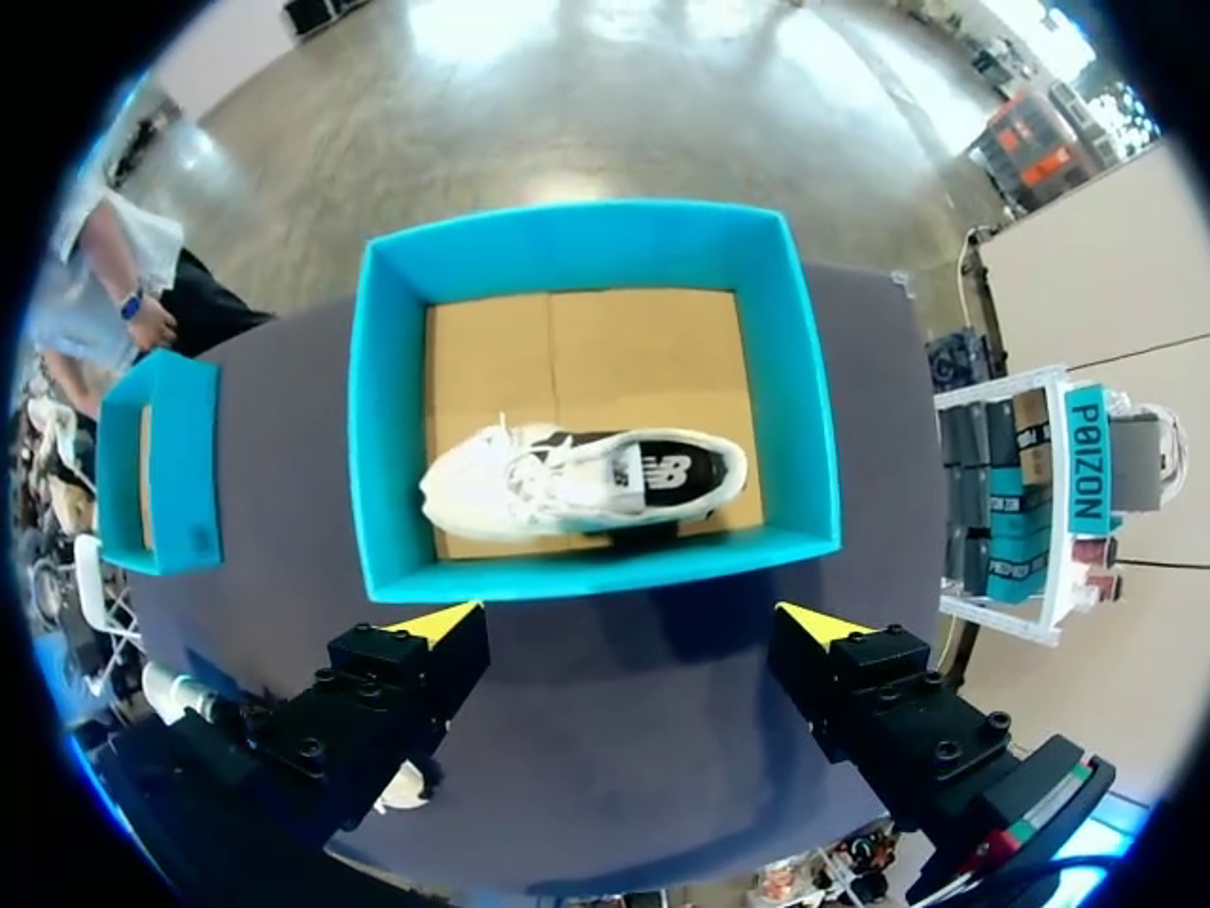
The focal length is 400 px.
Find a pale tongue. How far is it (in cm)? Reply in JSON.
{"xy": [607, 483], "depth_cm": 30.2}
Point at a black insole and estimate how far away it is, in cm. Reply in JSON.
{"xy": [683, 471], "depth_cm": 36.1}
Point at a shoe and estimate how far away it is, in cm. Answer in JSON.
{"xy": [518, 483], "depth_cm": 30.4}
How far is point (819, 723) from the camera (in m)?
0.074
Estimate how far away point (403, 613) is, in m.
0.375
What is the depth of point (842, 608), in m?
0.428
